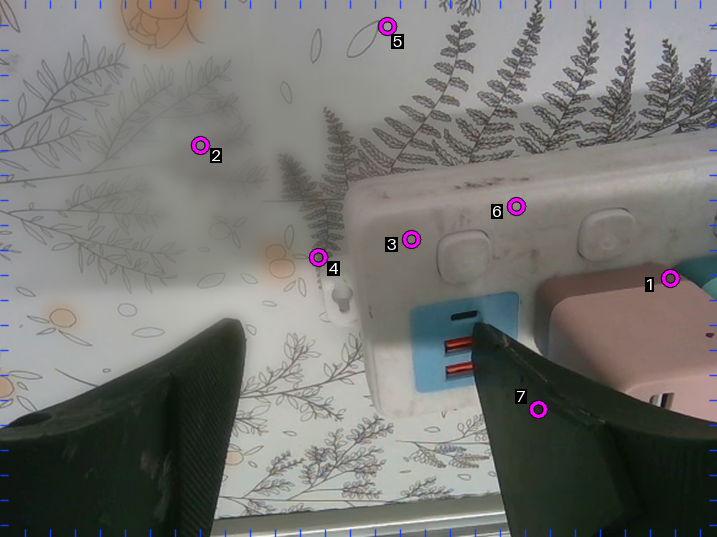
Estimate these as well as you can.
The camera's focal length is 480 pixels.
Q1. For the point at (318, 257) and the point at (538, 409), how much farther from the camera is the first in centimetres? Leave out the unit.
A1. 7.5

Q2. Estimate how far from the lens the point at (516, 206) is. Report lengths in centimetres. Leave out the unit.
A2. 13.2

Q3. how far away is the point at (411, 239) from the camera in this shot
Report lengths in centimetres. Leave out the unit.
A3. 13.3

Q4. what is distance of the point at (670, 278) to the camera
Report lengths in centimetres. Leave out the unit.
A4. 13.5

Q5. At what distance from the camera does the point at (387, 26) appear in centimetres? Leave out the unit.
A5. 13.6

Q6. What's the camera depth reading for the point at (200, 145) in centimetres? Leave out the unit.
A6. 14.5

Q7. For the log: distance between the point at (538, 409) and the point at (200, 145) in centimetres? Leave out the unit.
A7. 11.7

